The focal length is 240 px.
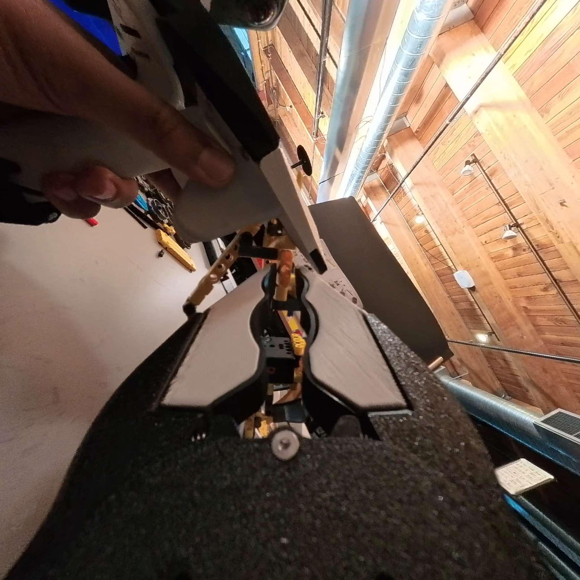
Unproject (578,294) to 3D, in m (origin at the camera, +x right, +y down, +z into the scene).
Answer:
(2.895, 0.041, 2.438)

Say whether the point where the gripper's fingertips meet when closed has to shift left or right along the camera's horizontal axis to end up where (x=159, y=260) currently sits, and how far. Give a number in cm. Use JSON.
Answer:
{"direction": "left", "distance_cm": 16.5}

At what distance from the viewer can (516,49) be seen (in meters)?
2.002

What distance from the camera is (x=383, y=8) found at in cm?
218.2

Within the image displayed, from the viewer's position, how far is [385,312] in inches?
20.98

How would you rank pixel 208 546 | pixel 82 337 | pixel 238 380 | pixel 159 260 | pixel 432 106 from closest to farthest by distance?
pixel 208 546
pixel 238 380
pixel 82 337
pixel 159 260
pixel 432 106

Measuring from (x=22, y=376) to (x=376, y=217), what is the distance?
4.752m

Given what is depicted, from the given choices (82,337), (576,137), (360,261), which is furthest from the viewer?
(576,137)

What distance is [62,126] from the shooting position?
0.105m

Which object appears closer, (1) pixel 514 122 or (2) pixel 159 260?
(2) pixel 159 260

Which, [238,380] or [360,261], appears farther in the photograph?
[360,261]

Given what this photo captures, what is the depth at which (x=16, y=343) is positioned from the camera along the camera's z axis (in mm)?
116

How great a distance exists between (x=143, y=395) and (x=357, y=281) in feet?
1.695

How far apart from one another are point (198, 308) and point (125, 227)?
14.0cm

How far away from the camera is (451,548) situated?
3.9cm

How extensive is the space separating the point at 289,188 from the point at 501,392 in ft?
18.885

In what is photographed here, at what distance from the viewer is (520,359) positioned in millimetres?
3170

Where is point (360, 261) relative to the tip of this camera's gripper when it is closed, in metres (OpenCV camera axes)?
(0.165, -0.052, 0.416)

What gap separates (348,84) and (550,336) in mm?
3859

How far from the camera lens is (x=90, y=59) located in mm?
81

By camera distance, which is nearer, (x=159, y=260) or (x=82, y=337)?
(x=82, y=337)

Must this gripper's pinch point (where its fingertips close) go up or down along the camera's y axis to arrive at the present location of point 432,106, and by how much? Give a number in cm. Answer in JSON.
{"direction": "up", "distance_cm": 220.3}

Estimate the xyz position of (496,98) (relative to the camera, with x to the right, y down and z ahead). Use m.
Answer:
(1.767, -1.640, 2.086)

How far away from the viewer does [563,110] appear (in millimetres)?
1920

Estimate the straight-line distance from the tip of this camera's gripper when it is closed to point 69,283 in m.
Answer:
0.146

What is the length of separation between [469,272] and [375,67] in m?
2.692

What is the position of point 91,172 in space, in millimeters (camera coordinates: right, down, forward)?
(-86, -51, 106)
